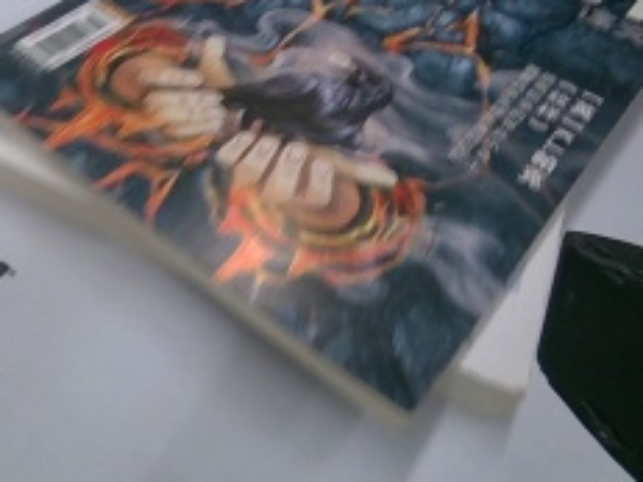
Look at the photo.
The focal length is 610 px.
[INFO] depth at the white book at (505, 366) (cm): 17.2
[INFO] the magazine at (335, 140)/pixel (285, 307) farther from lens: magazine at (335, 140)
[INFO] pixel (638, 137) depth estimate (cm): 26.9
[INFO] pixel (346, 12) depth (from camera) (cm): 24.2
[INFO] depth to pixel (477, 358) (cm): 17.2
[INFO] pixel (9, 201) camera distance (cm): 19.3
